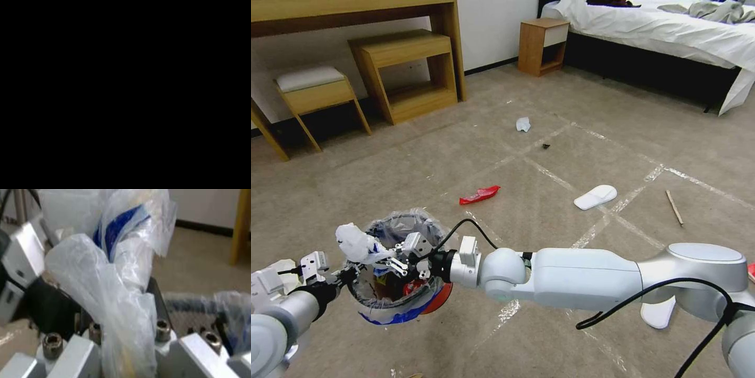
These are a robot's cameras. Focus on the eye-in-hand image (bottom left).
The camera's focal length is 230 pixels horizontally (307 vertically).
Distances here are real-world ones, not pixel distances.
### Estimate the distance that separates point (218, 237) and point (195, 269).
approximately 54 cm

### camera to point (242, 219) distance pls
approximately 138 cm

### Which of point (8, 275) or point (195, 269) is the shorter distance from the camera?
point (8, 275)

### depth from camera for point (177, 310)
approximately 24 cm

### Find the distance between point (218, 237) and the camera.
approximately 179 cm

